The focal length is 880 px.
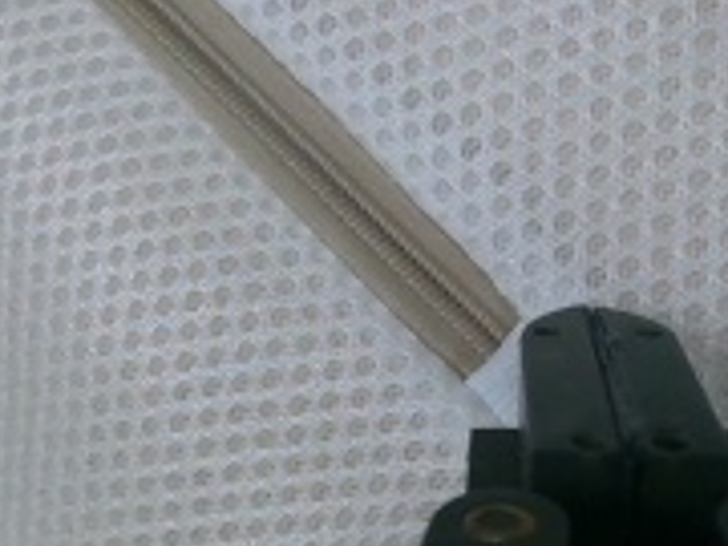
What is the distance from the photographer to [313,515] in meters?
0.123

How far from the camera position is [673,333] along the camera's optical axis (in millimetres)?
91

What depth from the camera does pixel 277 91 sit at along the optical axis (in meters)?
0.134

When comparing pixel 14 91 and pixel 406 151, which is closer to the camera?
pixel 406 151

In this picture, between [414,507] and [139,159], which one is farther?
[139,159]

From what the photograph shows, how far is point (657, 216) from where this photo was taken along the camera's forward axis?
0.349ft

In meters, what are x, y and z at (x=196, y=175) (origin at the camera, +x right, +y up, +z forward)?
(-0.024, 0.014, 0.138)

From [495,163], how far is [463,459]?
3.9 cm

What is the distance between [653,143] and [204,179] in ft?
0.218

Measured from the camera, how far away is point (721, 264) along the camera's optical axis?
0.334 feet

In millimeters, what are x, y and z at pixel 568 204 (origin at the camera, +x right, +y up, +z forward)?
(26, 9, 112)

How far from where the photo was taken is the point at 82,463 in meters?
0.143

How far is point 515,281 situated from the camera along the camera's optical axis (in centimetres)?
11.4

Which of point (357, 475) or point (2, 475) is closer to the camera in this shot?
point (357, 475)

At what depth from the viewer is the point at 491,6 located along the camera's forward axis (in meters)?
0.120

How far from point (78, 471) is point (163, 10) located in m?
0.072

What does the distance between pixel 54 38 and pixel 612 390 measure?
0.114m

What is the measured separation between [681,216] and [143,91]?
8.5 centimetres

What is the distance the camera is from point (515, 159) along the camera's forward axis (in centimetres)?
11.6

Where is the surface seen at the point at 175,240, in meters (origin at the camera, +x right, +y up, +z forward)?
(-0.027, 0.005, 0.139)
